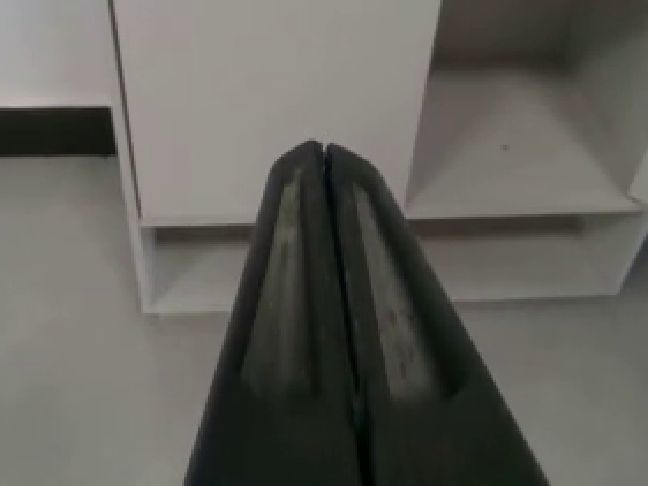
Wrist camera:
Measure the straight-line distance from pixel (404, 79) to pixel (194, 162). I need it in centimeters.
around 20.6 cm
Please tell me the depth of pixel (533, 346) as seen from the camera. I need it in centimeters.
around 87.4 cm
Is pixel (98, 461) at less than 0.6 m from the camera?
no
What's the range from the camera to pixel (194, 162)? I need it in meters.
around 0.692 m
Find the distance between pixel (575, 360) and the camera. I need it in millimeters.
around 867 mm
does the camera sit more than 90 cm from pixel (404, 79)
no
